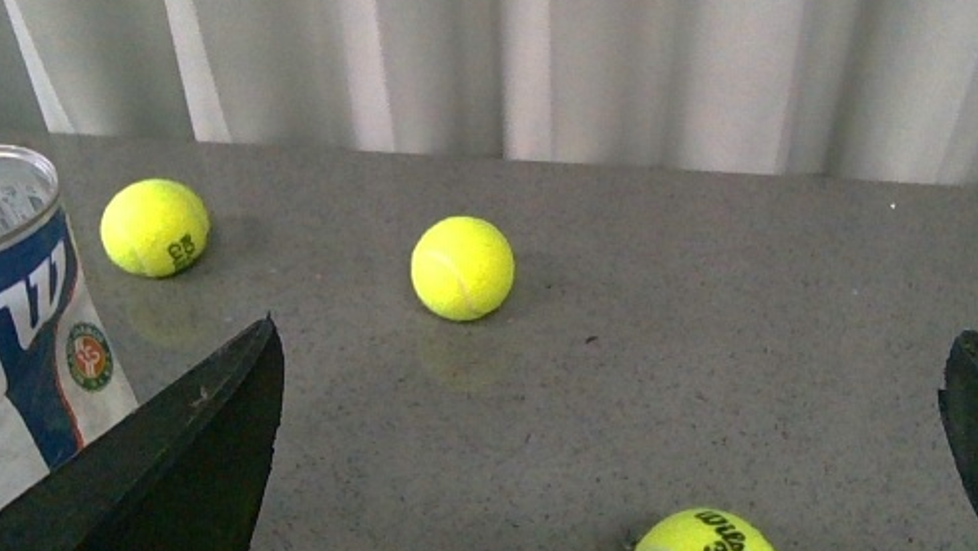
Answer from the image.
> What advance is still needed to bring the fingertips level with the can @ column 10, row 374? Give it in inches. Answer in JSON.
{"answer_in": 4.9}
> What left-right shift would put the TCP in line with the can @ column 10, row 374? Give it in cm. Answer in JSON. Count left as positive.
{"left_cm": 19.2}
